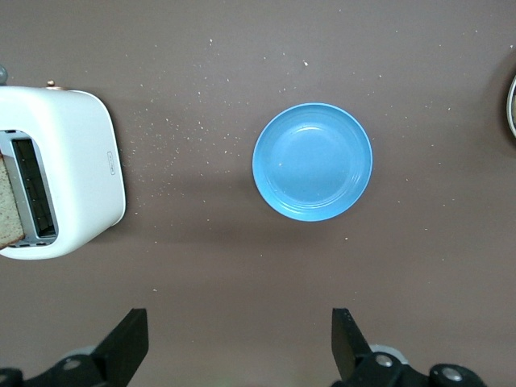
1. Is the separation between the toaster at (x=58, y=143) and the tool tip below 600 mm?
yes
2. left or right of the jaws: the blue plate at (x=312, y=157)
right
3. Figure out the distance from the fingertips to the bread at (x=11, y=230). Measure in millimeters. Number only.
374
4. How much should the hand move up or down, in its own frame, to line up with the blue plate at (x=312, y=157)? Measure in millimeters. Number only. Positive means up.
96
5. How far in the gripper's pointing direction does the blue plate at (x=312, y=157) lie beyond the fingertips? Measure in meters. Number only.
0.376
